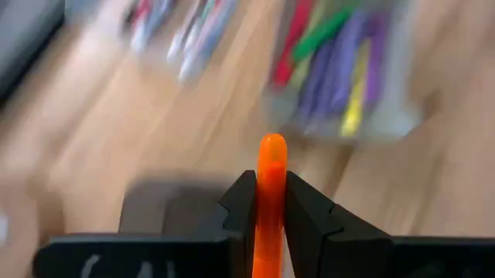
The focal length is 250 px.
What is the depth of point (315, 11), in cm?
32.2
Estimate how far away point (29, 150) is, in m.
0.308
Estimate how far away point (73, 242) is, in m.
0.034
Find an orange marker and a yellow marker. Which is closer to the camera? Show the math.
Orange marker: at (272, 159), depth ≈ 9.1 cm
Yellow marker: at (353, 116), depth ≈ 30.0 cm
Comparison: 9.1 < 30.0
Closer to the camera: orange marker
